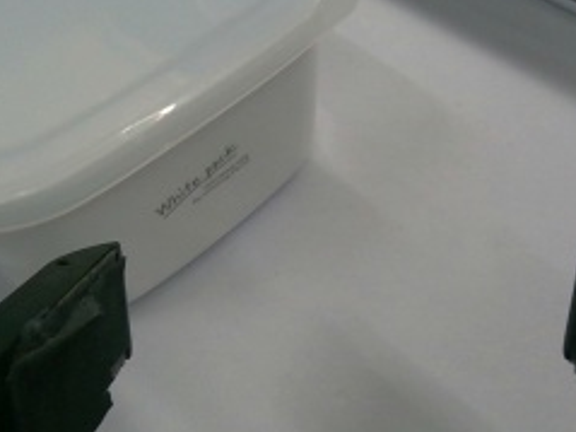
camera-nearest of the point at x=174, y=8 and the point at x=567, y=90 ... point at x=567, y=90
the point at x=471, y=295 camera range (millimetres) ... 153
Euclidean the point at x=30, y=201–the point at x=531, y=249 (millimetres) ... 139
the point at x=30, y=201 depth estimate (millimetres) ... 100
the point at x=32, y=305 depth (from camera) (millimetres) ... 71
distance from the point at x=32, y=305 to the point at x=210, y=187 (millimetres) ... 78
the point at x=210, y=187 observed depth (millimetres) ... 145
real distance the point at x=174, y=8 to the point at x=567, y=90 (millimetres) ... 165
